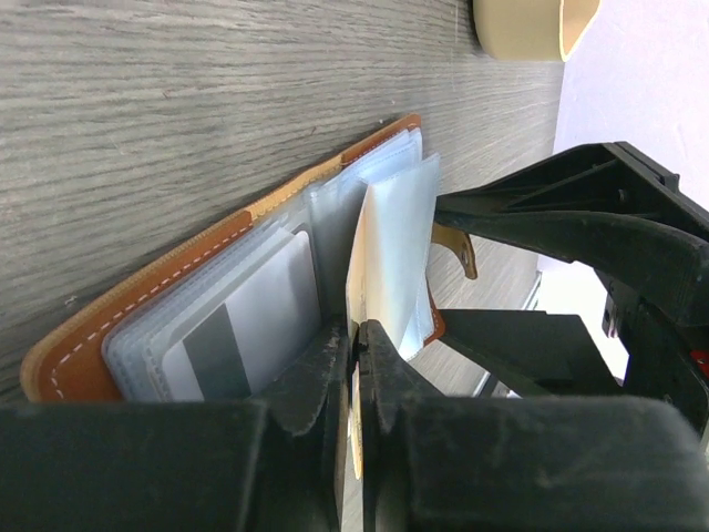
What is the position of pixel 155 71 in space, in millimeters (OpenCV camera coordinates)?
(-37, -37, 90)

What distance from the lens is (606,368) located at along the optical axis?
7.80 inches

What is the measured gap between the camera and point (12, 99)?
2.77 inches

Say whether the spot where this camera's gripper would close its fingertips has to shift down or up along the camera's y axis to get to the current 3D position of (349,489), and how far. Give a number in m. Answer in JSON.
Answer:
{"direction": "down", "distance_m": 0.077}

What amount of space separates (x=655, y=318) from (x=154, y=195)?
0.161m

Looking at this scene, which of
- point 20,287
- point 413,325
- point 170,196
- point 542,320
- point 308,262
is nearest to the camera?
point 20,287

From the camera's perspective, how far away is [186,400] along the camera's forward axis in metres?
0.091

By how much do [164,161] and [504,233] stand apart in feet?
0.408

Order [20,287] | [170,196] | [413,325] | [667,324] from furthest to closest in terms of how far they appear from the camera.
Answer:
[413,325] > [667,324] > [170,196] > [20,287]

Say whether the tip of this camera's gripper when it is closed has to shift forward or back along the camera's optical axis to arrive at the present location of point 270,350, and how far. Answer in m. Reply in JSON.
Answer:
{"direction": "back", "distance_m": 0.032}

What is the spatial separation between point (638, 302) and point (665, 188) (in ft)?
0.147

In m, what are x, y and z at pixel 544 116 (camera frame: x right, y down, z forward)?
(0.189, -0.148, 0.473)

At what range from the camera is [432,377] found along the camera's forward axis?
28.8 centimetres

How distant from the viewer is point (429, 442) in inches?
1.30

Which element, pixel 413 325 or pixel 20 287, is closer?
pixel 20 287

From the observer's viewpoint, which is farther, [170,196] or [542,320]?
[542,320]

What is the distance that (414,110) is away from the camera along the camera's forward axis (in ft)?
0.646

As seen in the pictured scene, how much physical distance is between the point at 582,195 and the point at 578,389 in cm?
7.6

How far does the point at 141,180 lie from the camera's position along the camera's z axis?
92 millimetres

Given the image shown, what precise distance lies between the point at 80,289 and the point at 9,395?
0.020m

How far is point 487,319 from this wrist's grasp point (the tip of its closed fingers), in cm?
10.5

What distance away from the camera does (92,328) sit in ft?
0.266

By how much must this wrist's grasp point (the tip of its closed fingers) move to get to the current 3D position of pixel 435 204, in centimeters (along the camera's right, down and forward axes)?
(3.5, -4.5, 5.2)

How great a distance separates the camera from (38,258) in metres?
0.078

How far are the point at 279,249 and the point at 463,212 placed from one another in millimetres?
96

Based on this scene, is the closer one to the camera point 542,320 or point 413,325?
point 413,325

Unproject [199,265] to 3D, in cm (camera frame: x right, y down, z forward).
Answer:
(-3.3, 0.0, 10.2)
